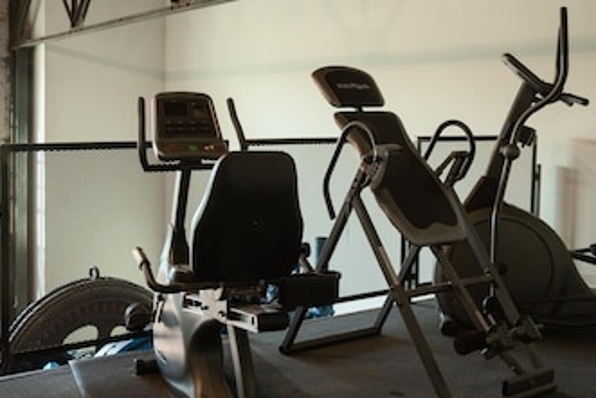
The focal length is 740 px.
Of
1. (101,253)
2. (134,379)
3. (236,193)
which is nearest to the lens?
(236,193)

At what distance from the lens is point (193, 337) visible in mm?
3003

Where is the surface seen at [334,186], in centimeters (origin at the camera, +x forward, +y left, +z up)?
(649, -31, 11)

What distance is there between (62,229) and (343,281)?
11.1 feet

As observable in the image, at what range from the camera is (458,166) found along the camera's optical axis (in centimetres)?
410

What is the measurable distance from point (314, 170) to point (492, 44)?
1706 mm

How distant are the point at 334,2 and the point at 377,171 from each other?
154 inches

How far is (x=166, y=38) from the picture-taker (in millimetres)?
9608

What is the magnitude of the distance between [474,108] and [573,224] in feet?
3.61

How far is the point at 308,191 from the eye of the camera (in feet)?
21.0

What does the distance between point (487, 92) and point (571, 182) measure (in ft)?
2.96

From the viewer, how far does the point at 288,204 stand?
2655 millimetres

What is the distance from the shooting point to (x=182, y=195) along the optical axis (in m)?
3.02

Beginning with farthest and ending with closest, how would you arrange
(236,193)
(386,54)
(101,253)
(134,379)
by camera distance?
(101,253) → (386,54) → (134,379) → (236,193)

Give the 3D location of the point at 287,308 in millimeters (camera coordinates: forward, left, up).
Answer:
(2619, 40, -381)

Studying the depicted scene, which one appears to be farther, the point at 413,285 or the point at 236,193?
the point at 413,285

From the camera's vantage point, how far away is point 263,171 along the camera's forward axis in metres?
2.59

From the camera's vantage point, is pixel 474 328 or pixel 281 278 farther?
pixel 474 328

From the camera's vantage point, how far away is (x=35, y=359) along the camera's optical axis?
12.8 ft

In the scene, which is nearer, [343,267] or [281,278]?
[281,278]

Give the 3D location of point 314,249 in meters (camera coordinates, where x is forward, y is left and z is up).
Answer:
(6.77, -0.14, -0.45)

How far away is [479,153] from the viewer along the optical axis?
5525mm

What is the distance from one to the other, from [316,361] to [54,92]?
247 inches
